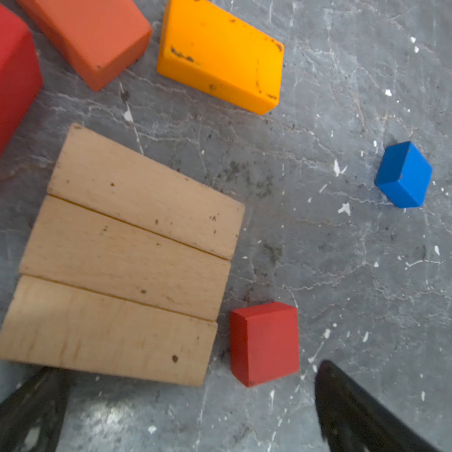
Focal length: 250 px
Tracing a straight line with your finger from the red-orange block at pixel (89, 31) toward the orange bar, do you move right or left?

right

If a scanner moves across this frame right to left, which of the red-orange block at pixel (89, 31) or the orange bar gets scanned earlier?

the orange bar

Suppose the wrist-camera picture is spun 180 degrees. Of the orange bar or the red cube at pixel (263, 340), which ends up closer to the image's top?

the red cube

